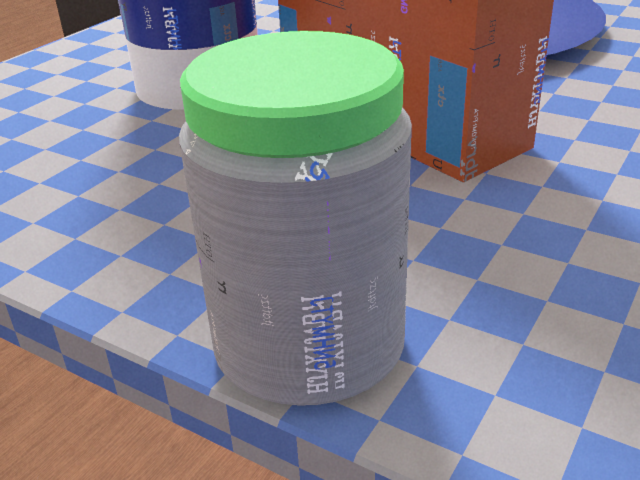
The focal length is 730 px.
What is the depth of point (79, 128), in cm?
46.0
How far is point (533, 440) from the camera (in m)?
0.241
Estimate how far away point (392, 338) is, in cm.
25.4
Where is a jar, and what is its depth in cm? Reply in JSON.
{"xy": [300, 210], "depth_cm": 20.6}
